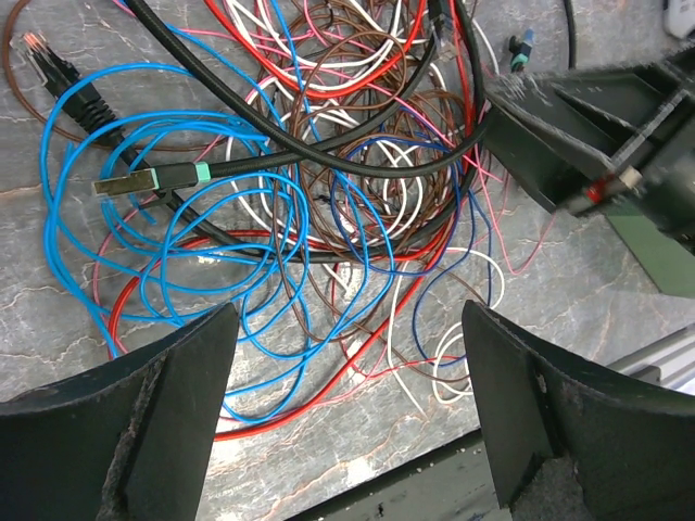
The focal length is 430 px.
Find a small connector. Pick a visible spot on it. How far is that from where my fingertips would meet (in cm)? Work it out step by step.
Where the fingertips would meet: pixel (348, 315), depth ≈ 14.9 cm
Small connector: pixel (165, 178), depth ≈ 16.6 cm
Forward = object depth − fingertip depth = 16.6 − 14.9 = 1.7 cm
Right of the fingertips ≈ -7.2 cm
Down from the fingertips ≈ -5.1 cm
Distance = √(forward² + right² + down²) = √(1.7² + (-7.2)² + (-5.1)²) = 9.0 cm
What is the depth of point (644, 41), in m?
0.448
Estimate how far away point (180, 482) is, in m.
0.101
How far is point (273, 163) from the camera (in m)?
0.193
